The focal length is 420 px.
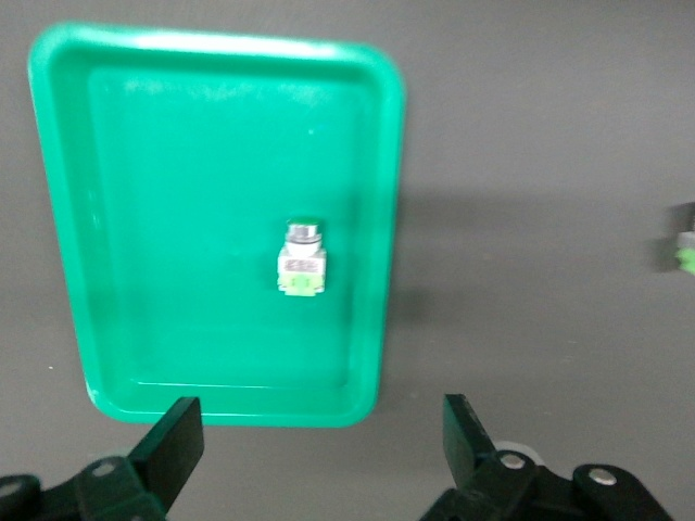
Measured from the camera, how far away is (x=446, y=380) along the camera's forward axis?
0.424 m

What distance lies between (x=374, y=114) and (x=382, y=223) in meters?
0.083

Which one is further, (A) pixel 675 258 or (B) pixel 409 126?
(A) pixel 675 258

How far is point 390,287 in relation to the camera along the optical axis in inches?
15.22

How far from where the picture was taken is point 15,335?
387mm

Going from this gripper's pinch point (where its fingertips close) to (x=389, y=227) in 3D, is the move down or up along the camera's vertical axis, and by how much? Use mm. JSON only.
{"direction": "up", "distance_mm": 92}

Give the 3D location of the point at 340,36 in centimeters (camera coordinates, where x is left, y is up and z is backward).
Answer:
(0.8, 17.2, -31.4)

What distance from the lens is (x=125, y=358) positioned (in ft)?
1.293

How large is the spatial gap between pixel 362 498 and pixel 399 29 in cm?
47.1

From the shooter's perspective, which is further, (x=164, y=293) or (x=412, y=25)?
(x=164, y=293)

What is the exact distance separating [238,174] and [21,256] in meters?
0.206

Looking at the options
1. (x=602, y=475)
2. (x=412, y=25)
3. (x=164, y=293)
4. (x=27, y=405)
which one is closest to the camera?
(x=602, y=475)

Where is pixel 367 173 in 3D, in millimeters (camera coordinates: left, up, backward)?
(-14, 74, -340)

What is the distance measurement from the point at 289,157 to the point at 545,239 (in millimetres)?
237

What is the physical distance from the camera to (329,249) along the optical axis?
1.216ft

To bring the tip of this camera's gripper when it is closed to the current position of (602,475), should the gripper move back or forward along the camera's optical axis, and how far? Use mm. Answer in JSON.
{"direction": "back", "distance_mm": 68}

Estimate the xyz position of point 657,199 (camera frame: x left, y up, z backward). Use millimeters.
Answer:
(-271, 58, -369)

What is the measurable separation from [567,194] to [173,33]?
336 mm

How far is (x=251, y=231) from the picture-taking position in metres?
0.362

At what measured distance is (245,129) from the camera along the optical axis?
13.11 inches

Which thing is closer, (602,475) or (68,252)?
(602,475)

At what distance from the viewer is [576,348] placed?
41.8 centimetres

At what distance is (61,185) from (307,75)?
8.01 inches

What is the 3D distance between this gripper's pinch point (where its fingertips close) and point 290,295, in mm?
228

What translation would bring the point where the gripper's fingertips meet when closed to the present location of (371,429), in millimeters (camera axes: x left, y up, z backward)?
(-33, -110, -277)

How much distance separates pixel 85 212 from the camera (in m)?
0.333

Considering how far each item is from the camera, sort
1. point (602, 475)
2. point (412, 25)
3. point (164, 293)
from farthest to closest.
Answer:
1. point (164, 293)
2. point (412, 25)
3. point (602, 475)
